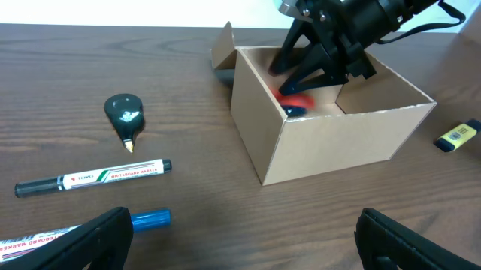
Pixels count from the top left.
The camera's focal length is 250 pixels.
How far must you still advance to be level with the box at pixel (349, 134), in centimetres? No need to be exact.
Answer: 16 cm
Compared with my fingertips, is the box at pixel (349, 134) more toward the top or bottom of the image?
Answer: Top
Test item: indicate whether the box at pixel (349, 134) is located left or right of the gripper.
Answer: Right
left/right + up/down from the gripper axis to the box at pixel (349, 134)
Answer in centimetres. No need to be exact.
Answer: 11 cm right / 4 cm down
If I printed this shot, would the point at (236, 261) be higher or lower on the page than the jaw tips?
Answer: Lower
